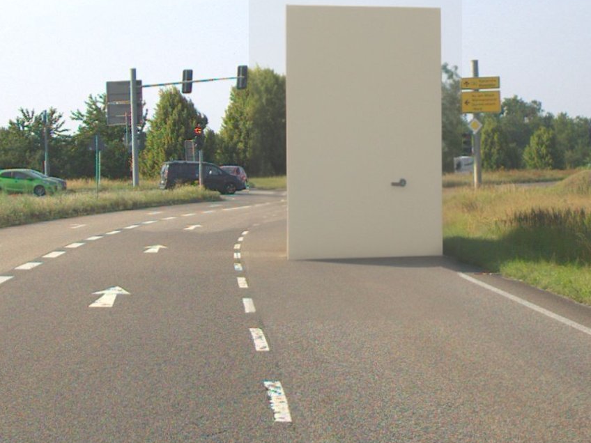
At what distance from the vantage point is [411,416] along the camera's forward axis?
15062 millimetres

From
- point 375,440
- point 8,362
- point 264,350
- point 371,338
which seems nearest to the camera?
point 375,440

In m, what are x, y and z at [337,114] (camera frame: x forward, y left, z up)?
(38.45, -0.68, 1.70)

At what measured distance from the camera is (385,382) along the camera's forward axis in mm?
17359

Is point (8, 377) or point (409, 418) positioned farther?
point (8, 377)

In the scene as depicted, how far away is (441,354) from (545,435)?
6033 mm

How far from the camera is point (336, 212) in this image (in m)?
44.9

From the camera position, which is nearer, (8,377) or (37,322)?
(8,377)

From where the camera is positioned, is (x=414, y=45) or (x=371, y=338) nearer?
(x=371, y=338)

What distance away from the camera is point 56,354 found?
19629 mm

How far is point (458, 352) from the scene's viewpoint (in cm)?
2051

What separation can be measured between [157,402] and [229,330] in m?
6.90

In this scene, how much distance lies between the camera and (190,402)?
15.8 metres

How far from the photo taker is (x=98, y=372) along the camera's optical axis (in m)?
18.0

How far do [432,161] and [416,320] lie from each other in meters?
14.0

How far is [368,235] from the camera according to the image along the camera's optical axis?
147 ft

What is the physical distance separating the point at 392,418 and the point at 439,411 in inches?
26.2

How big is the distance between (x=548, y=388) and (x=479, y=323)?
7062 mm

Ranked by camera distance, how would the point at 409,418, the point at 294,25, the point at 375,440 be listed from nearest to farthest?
the point at 375,440
the point at 409,418
the point at 294,25

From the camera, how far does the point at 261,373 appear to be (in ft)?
59.0

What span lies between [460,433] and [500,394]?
8.77 feet

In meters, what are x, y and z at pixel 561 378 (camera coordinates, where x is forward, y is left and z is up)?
(18.06, -1.99, -1.17)

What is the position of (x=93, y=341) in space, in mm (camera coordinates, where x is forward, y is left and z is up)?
(21126, 1795, -1057)
